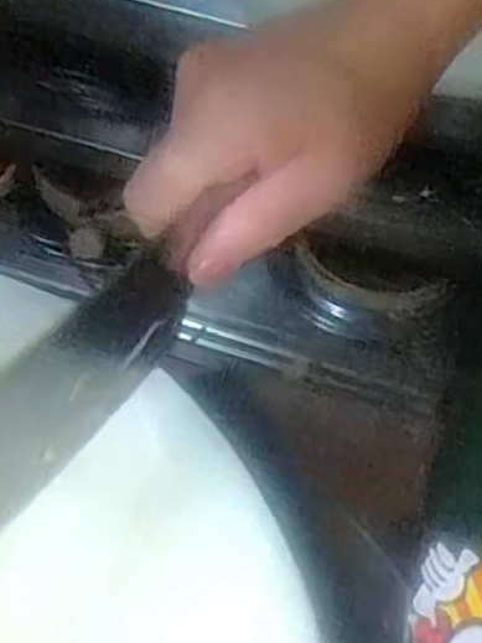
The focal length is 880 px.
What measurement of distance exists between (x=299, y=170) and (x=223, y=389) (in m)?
0.144

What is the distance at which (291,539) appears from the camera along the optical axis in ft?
1.203

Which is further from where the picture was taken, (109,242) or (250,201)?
(109,242)

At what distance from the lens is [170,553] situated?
1.165ft

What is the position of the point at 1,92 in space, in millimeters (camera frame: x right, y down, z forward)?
(-248, -237, 902)

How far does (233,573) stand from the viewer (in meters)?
0.356

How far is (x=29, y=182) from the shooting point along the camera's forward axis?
1.064 meters

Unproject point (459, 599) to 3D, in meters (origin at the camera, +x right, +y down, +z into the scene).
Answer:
(0.070, 0.088, 0.290)

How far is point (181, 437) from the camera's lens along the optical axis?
375 mm

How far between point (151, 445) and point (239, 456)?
37 mm

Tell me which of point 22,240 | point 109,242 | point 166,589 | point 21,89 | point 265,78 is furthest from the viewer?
point 22,240

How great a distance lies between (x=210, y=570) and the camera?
1.164ft

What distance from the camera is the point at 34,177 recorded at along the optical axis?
1.056 meters

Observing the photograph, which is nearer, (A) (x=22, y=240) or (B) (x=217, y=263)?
(B) (x=217, y=263)

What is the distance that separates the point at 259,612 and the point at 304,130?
19.0cm

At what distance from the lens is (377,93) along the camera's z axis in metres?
0.274

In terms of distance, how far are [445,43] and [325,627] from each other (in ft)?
0.728

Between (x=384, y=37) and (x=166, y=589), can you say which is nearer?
(x=384, y=37)

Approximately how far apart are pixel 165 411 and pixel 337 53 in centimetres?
17.3

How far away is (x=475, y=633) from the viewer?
286 mm

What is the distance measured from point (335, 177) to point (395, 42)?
52 millimetres

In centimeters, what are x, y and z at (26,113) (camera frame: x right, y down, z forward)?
(-22.4, -21.8, 91.2)

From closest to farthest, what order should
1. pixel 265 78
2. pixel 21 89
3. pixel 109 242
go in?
1. pixel 265 78
2. pixel 21 89
3. pixel 109 242
